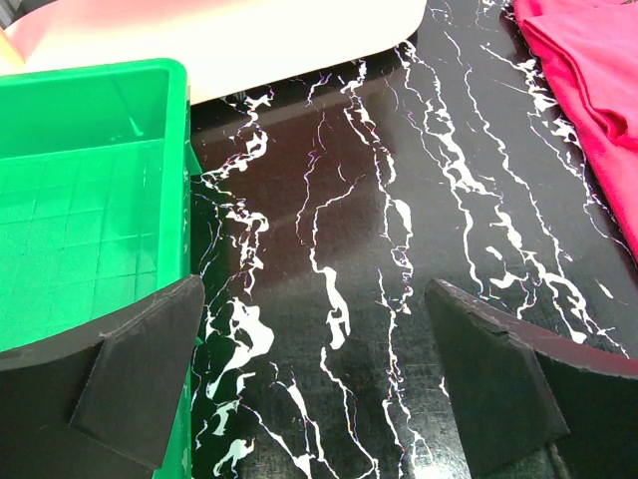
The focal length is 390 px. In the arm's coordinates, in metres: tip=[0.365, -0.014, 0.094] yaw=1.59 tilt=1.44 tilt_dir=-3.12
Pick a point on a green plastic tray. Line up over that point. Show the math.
Green plastic tray: pixel (98, 160)
Where the gripper would land: (319, 358)
Gap right in the image ≈ -0.166 m
Gap up in the image ≈ 0.142 m
Image right, in the arm's axes = (cos(yaw), sin(yaw)) = (cos(1.59), sin(1.59)) = (-0.019, 1.000)
Image up, in the arm's axes = (-sin(yaw), cos(yaw)) = (-1.000, -0.019)
Move = gap right × image right + gap up × image up = -0.166 × (-0.019, 1.000) + 0.142 × (-1.000, -0.019) = (-0.139, -0.169) m
Goal = tip + move = (0.365, -0.014) + (-0.139, -0.169) = (0.226, -0.183) m
Length of the move = √((-0.139)² + (-0.169)²) = 0.219 m
Lined up already (within 0.02 m)? 0.219 ≥ 0.02, so no
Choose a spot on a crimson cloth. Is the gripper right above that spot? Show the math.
Crimson cloth: pixel (583, 40)
Where the gripper would land: (319, 358)
Gap right in the image ≈ 0.232 m
Gap up in the image ≈ 0.273 m
Image right, in the arm's axes = (cos(yaw), sin(yaw)) = (cos(1.59), sin(1.59)) = (-0.019, 1.000)
Image up, in the arm's axes = (-sin(yaw), cos(yaw)) = (-1.000, -0.019)
Move = gap right × image right + gap up × image up = 0.232 × (-0.019, 1.000) + 0.273 × (-1.000, -0.019) = (-0.277, 0.227) m
Goal = tip + move = (0.365, -0.014) + (-0.277, 0.227) = (0.088, 0.213) m
Length of the move = √((-0.277)² + 0.227²) = 0.358 m
Lined up (within 0.02 m)? 0.358 ≥ 0.02, so no
